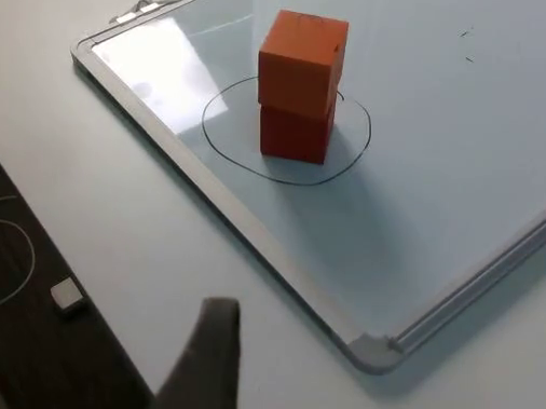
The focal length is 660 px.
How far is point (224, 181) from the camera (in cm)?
48.8
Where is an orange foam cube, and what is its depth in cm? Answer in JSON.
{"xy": [303, 50], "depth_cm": 43.0}
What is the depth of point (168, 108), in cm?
54.4
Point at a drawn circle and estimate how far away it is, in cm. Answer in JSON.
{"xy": [231, 133], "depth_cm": 52.3}
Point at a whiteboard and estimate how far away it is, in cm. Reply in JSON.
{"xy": [435, 192], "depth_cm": 47.6}
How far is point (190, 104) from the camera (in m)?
0.547
